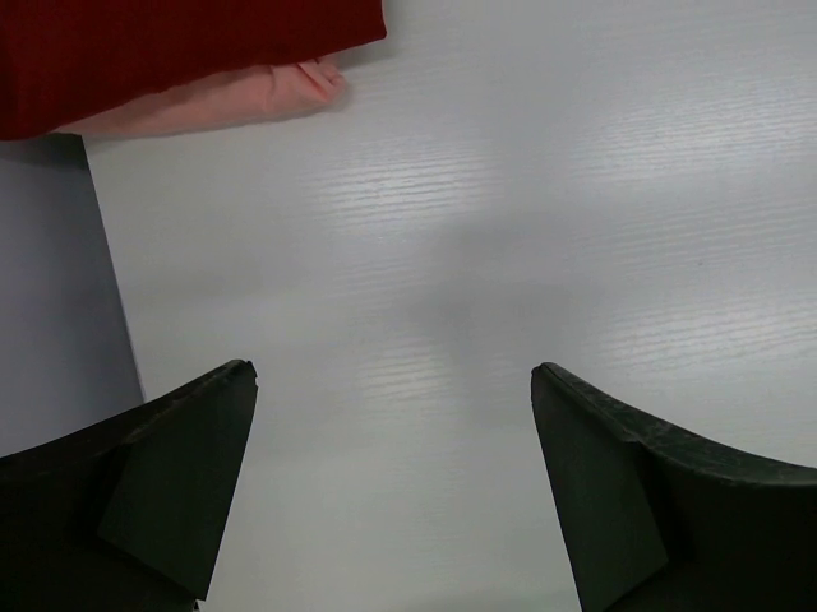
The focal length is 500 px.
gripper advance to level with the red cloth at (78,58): 16 cm
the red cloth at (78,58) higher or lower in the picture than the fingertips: higher
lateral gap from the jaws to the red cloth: left 15 cm
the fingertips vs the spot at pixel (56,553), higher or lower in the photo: higher
